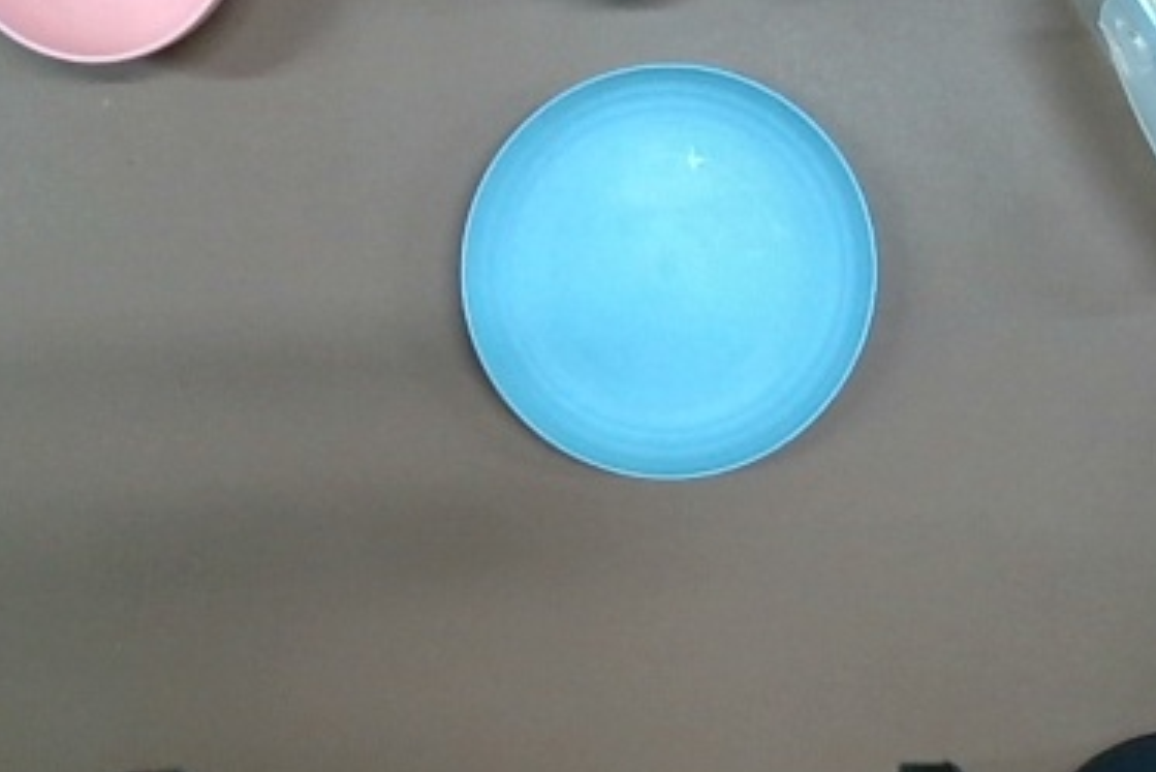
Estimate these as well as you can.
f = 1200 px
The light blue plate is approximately 0.206 m in width.
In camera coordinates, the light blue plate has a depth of 0.600 m.
